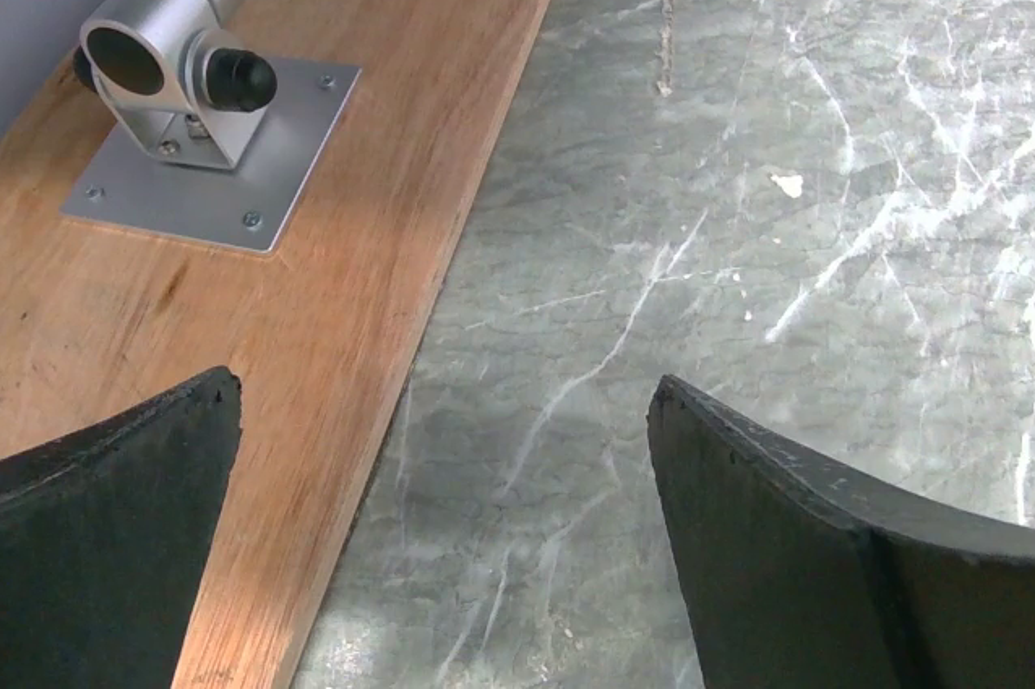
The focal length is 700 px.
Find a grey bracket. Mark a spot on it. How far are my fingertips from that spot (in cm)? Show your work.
Where the fingertips would meet: pixel (443, 386), depth ≈ 14.9 cm
Grey bracket: pixel (227, 114), depth ≈ 26.6 cm
Ahead = object depth - fingertip depth = 26.6 - 14.9 = 11.7 cm
Right of the fingertips ≈ -8.7 cm
Down from the fingertips ≈ -9.0 cm
Distance = √(ahead² + right² + down²) = √(11.7² + (-8.7)² + (-9.0)²) = 17.1 cm
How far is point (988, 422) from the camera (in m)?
0.213
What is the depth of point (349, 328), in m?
0.245
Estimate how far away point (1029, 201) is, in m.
0.250
